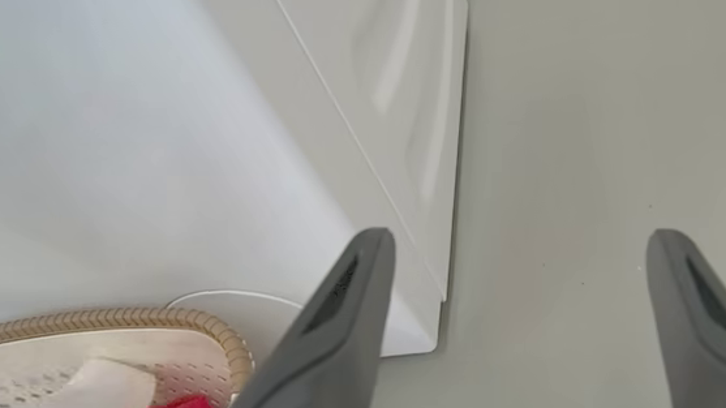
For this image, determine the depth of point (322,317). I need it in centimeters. 8.8 cm.
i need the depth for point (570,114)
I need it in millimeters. 592 mm.
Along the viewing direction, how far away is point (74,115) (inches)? 12.3 in.
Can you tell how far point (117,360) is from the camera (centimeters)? 45.4 cm.
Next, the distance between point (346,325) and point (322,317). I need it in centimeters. 0.5 cm.
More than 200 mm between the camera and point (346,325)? No.
